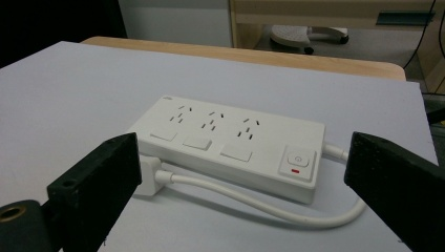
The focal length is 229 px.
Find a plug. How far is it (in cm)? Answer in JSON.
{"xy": [147, 174], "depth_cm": 21.0}
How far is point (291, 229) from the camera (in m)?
0.188
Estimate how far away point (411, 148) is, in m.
0.235
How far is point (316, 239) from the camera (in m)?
0.179
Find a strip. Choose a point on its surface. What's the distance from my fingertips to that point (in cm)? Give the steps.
Where the fingertips would meet: at (240, 139), depth: about 11.2 cm
Strip: at (231, 138), depth: about 24.1 cm
Ahead = object depth - fingertip depth = 24.1 - 11.2 = 12.9 cm
Right of the fingertips: about 0.1 cm
Down from the fingertips: about 0.6 cm
Distance = sqrt(ahead^2 + right^2 + down^2) = sqrt(12.9^2 + 0.1^2 + 0.6^2) = 12.9 cm
